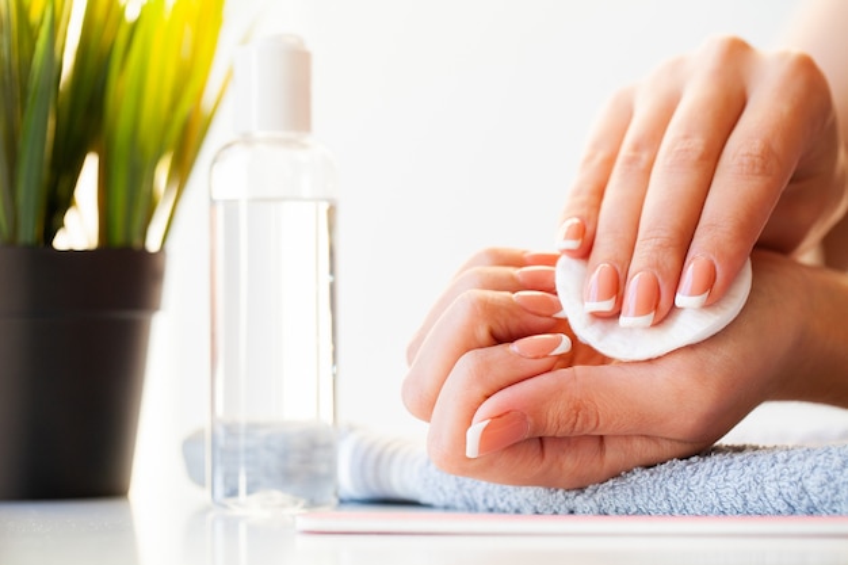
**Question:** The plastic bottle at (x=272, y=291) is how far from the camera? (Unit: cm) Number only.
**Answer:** 60.7

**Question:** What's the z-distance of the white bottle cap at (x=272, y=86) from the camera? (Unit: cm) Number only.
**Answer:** 59.8

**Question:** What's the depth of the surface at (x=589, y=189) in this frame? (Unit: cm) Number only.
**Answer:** 57.5

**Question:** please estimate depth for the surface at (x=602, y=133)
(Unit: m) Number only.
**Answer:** 0.600

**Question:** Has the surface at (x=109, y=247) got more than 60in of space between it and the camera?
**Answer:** no

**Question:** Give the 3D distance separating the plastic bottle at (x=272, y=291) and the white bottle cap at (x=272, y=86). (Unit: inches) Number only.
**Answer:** 2.7

